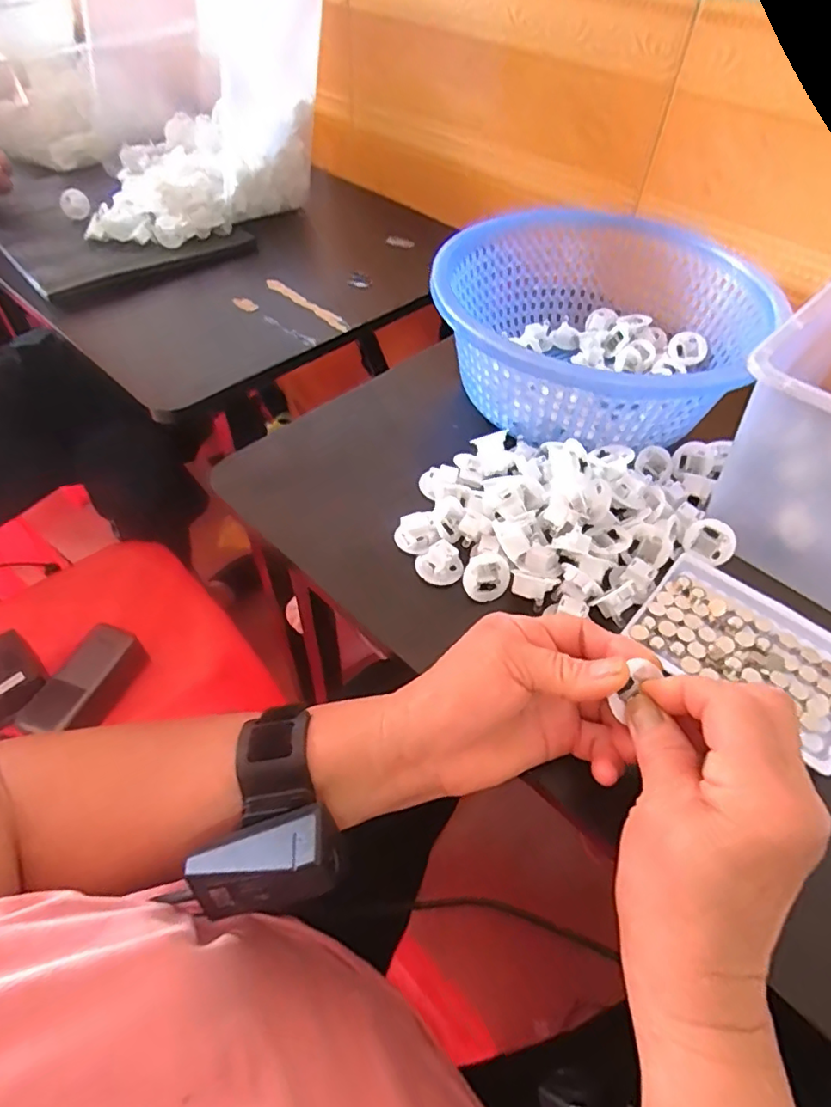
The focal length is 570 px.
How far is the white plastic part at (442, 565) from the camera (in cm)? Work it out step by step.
Edge pixels: (420, 578), (457, 548)
Real size ≈ 3.3 cm
Size in the image = √((457 - 420)² + (578 - 548)²) = 48 px
Depth = focal length · real size / size in the image = 570 · 3.3 / 48 = 39.2 cm
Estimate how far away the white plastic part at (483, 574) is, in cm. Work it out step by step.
Edge pixels: (485, 551), (485, 603)
Real size ≈ 3.5 cm
Size in the image = 603 - 551 = 52 px
Depth = focal length · real size / size in the image = 570 · 3.5 / 52 = 38.4 cm
